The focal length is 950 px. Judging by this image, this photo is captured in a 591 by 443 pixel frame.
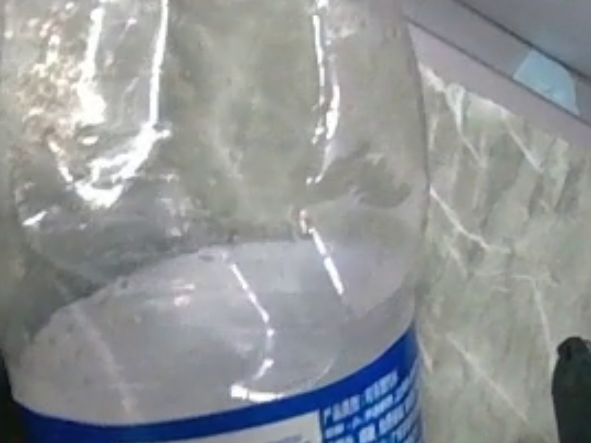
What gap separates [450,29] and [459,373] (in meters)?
0.080

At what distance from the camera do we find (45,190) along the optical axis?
114 mm

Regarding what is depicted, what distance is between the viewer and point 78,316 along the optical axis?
0.373 feet

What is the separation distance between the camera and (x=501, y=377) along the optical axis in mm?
232

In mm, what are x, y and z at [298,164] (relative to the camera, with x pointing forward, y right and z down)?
(116, 1, -7)

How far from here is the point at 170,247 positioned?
4.42 inches

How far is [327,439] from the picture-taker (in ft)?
0.381

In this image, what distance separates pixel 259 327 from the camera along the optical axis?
11.2 cm

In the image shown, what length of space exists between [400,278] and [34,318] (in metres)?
0.046

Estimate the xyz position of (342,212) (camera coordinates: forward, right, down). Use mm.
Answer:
(118, 6, -1)

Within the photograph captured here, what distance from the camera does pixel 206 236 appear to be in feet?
0.369

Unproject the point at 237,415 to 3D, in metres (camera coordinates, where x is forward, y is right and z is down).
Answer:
(0.112, -0.007, 0.023)

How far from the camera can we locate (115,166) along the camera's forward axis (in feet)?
0.371

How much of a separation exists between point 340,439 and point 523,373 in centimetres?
13.0

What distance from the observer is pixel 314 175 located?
11.7 centimetres

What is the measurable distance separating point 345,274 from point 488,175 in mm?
107
